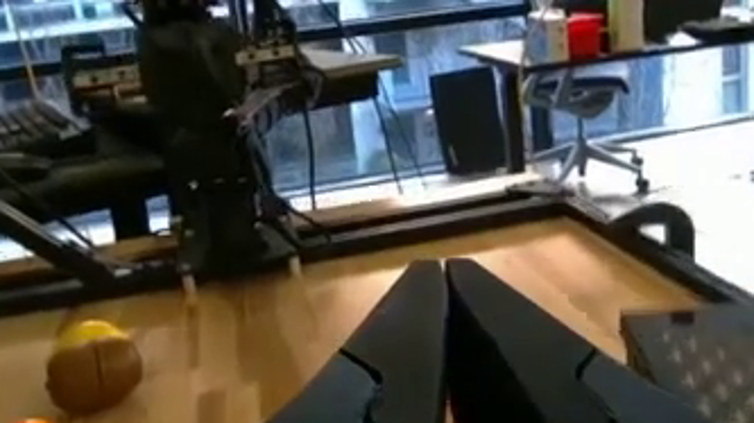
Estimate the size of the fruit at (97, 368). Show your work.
Actual span ≈ 6.4 cm
Opposite edges: (48, 368), (141, 368)
Apparent span = 141 - 48 = 93 px
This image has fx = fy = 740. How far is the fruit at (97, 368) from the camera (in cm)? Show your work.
Depth = focal length × actual span / apparent span = 740 × 6.4 / 93 = 50.9 cm
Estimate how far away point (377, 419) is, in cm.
6.1
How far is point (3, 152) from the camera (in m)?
1.05
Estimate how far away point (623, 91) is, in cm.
346.5
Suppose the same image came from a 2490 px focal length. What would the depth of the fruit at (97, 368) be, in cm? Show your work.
Depth = focal length × actual span / apparent span = 2490 × 6.4 / 93 = 171.4 cm
